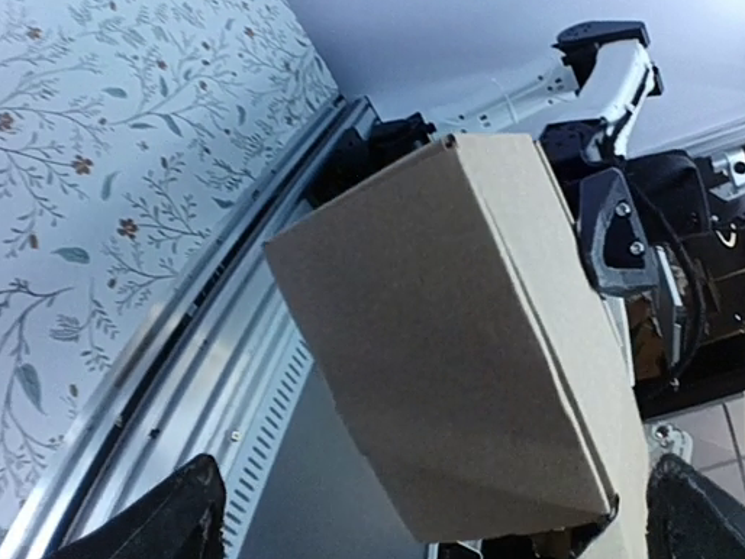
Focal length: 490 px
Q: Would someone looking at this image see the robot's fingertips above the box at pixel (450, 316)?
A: no
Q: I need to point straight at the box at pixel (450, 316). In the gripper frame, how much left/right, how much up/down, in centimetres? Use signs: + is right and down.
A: (0.3, -2.5)
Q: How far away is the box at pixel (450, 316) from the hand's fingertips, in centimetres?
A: 3.9
